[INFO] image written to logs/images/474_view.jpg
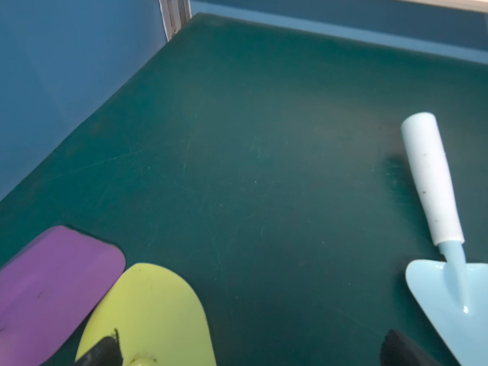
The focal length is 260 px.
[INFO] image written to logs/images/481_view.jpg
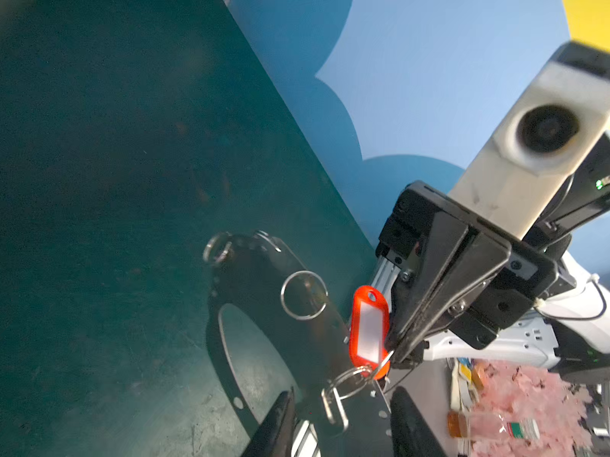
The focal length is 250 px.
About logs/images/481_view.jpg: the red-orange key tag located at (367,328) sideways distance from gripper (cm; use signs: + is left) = -1.5
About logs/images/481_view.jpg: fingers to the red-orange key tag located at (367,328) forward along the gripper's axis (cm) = 4.4
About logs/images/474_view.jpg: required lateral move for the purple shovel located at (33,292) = left
